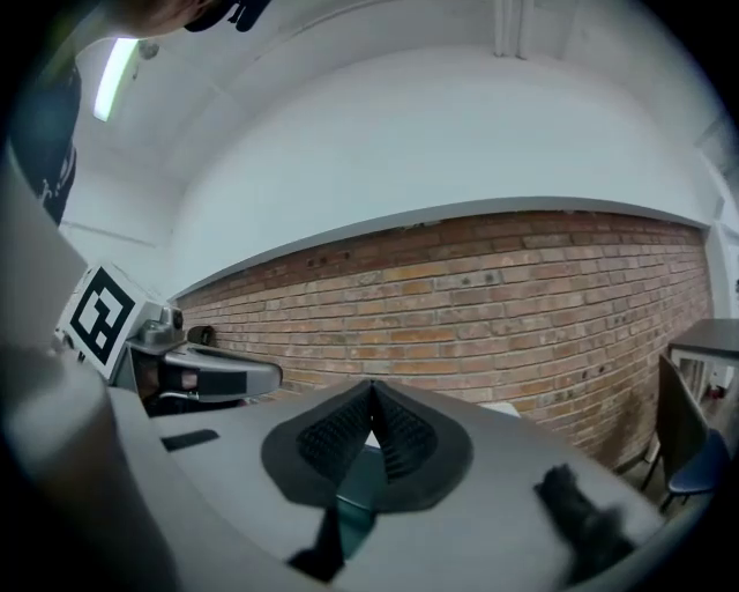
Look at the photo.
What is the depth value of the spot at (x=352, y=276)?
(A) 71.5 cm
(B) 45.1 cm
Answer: A
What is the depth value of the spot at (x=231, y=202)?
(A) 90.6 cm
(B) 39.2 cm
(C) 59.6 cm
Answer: A
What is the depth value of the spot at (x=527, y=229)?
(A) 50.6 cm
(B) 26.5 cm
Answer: A
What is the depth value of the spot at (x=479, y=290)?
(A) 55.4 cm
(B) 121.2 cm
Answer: A
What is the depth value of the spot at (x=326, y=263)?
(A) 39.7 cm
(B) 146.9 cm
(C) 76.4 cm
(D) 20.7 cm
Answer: C
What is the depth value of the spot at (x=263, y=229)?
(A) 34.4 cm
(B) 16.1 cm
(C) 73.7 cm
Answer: C
